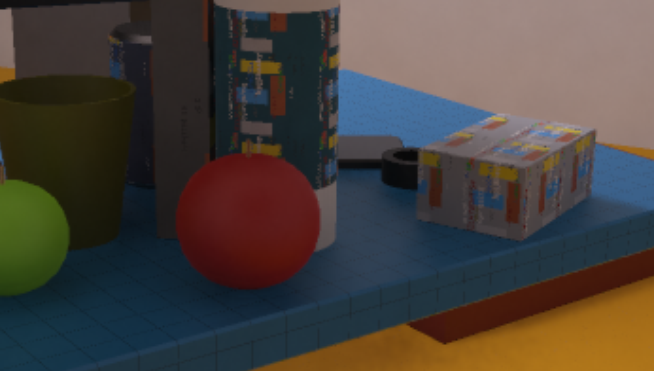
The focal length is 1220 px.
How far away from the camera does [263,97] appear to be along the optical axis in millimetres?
724

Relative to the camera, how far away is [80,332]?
25.37 inches

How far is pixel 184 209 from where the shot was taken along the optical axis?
680 millimetres

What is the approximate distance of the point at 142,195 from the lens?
0.866m

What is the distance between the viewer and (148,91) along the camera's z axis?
33.68 inches

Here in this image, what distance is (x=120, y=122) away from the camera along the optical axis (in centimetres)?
74.7

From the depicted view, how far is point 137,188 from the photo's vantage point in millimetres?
882

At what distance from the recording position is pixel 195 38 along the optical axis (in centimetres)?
74.0
